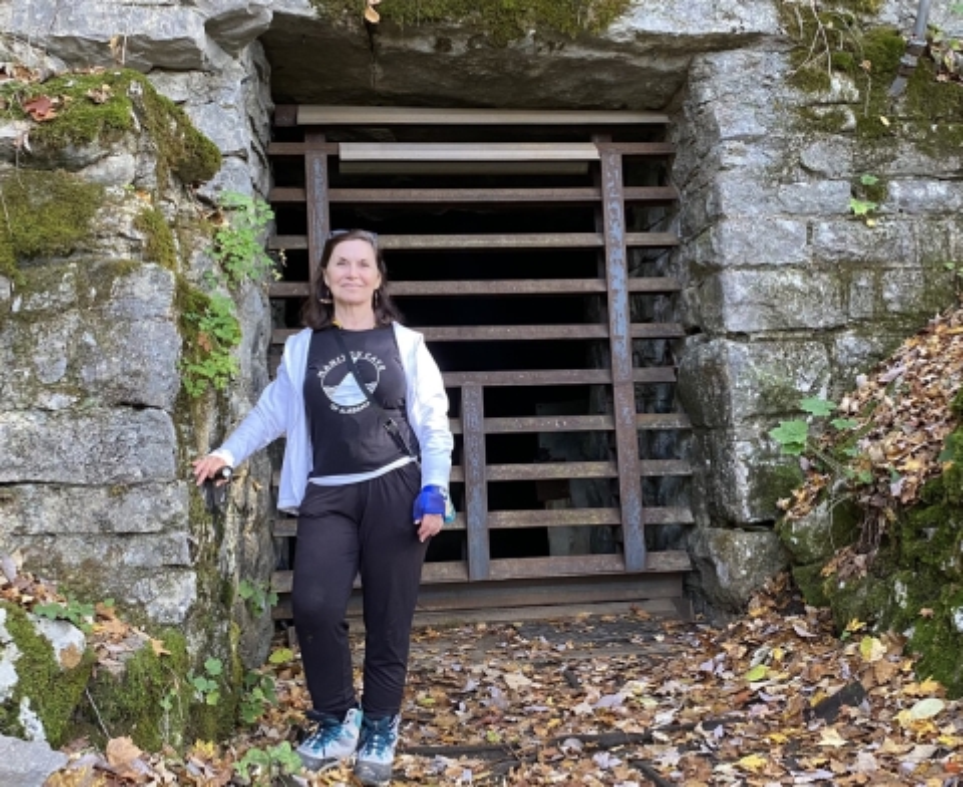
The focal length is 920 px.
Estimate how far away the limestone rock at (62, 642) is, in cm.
242.4
